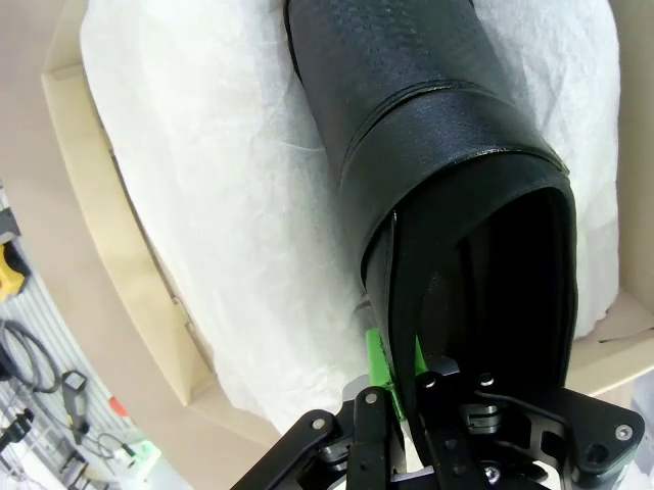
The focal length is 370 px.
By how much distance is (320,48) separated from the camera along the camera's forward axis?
0.407 feet

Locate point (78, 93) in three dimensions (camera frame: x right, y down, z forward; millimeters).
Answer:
(-205, -129, 235)

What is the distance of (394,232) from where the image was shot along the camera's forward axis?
0.306 ft

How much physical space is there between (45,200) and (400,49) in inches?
15.30

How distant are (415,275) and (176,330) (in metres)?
0.292

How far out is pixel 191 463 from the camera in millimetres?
433

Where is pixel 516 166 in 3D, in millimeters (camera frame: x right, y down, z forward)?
(48, -21, 85)

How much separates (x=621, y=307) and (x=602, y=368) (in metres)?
0.071

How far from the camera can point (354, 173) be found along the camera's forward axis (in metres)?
0.111

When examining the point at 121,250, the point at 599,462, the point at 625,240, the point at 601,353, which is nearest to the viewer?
the point at 599,462

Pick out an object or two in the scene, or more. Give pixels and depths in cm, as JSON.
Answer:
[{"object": "shoe", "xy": [439, 133], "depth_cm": 9.2}]

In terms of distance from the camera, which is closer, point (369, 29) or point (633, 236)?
point (369, 29)

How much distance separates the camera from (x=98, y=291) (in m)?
0.348

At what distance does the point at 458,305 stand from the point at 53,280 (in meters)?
0.433

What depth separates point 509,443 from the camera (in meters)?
0.092

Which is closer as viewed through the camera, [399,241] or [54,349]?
[399,241]

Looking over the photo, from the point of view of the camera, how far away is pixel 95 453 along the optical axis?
61.9cm

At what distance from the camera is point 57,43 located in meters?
0.212
